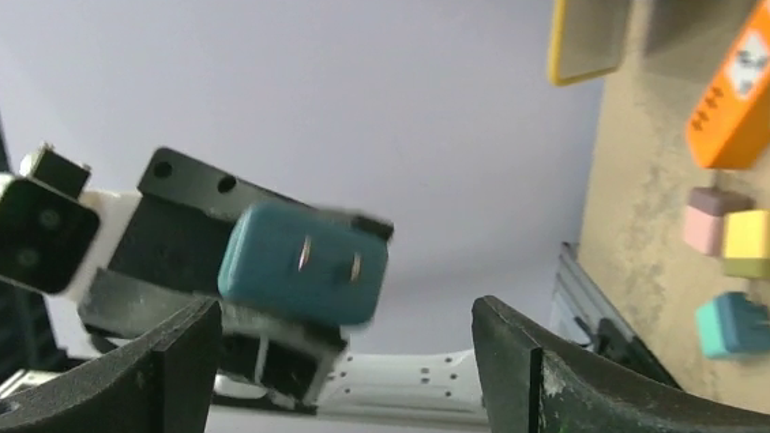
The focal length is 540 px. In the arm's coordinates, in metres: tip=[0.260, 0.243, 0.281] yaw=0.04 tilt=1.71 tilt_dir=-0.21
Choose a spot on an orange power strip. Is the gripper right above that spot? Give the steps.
Orange power strip: at (731, 121)
Where the gripper would land: (347, 304)
Error right in the image ≈ 0.267 m
Error up in the image ≈ 0.048 m
Image right, in the arm's axes = (cos(yaw), sin(yaw)) = (cos(0.04), sin(0.04)) = (0.999, 0.040)
Image up, in the arm's axes = (-sin(yaw), cos(yaw)) = (-0.040, 0.999)
Move = error right × image right + error up × image up = 0.267 × (0.999, 0.040) + 0.048 × (-0.040, 0.999) = (0.265, 0.059) m
Target = tip + move = (0.260, 0.243) + (0.265, 0.059) = (0.525, 0.302) m
Distance to move = √(0.265² + 0.059²) = 0.271 m
Lined up (within 0.02 m)? 0.271 ≥ 0.02, so no
